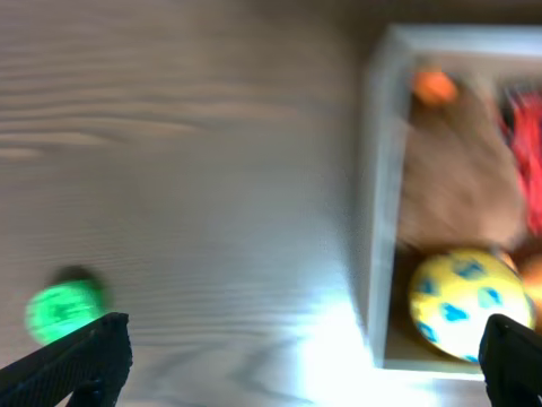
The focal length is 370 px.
Operator: Let me know the depth of the spot at [504, 295]. A rough figure will do.
Robot: 19 cm
Operator: Work out how far the spot at [339, 188] is from the spot at [445, 45]. A rough figure will do.
Robot: 13 cm
Operator: What's the depth of the spot at [204, 308] in this frame? A rough figure will do.
Robot: 32 cm
